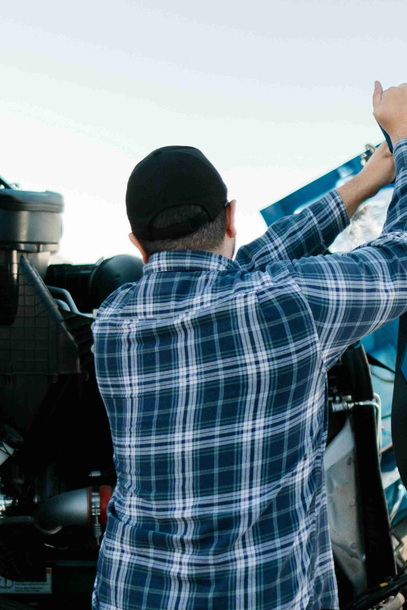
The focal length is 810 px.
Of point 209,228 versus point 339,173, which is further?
point 339,173

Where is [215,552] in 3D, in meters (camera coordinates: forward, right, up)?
(1.28, 0.02, -0.40)

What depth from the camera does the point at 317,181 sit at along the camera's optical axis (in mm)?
2273

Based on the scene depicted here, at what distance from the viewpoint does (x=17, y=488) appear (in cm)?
227

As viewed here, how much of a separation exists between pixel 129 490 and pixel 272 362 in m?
0.35

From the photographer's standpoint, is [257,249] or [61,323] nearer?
[257,249]

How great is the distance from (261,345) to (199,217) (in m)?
0.28

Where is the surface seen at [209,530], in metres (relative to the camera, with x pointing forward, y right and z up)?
(1.28, 0.01, -0.37)

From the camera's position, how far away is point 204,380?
1309mm

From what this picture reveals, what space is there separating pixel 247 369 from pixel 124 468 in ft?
0.98

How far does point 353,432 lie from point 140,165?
1048mm

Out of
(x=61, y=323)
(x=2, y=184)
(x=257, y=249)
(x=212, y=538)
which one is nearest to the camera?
(x=212, y=538)

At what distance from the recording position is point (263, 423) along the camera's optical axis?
1.31 meters

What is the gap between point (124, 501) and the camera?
141 cm

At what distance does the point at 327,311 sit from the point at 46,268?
1.32 metres

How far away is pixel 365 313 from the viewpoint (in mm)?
1366

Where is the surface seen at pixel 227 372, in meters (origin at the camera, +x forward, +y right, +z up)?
(1.30, 0.04, -0.11)

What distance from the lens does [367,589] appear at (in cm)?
209

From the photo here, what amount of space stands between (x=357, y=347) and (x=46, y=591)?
1.09 m

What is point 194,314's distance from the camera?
1320 millimetres

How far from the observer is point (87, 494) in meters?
2.07

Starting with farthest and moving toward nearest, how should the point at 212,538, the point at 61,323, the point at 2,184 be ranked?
the point at 2,184, the point at 61,323, the point at 212,538

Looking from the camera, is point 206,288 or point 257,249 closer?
point 206,288
